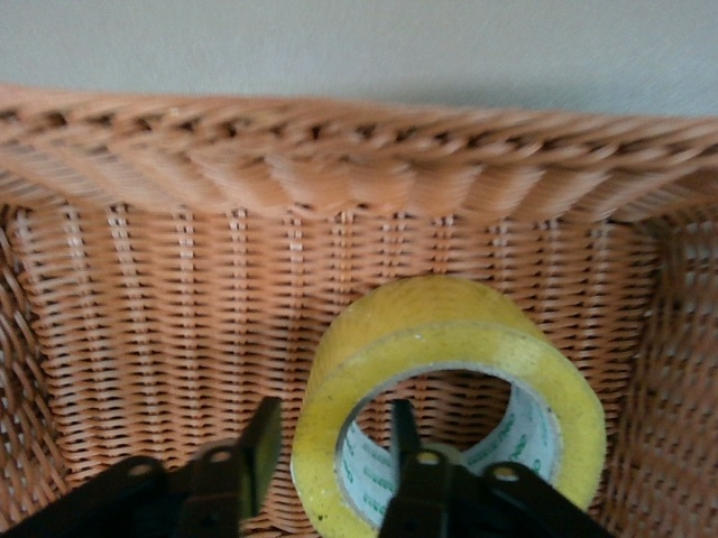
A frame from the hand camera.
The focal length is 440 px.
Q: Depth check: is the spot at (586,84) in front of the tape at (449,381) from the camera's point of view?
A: Yes
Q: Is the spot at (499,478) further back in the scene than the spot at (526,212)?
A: No
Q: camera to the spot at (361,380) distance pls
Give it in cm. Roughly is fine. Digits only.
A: 15
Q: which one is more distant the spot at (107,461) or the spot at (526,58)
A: spot at (107,461)
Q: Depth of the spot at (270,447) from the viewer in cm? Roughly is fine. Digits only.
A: 14
